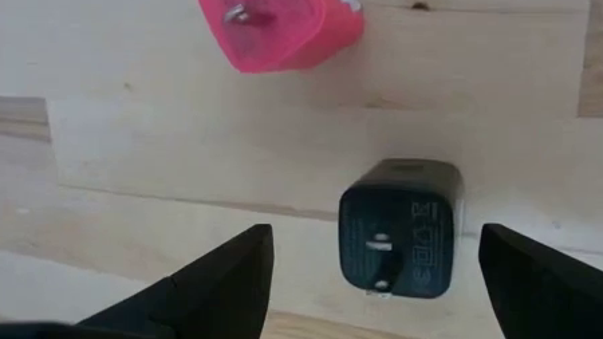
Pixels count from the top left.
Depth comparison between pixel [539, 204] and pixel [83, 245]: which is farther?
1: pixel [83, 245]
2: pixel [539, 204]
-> 1
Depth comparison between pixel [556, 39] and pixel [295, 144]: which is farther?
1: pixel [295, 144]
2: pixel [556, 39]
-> 1
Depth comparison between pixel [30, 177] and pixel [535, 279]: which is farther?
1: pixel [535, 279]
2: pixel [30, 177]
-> 2
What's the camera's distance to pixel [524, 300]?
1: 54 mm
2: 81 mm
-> 2
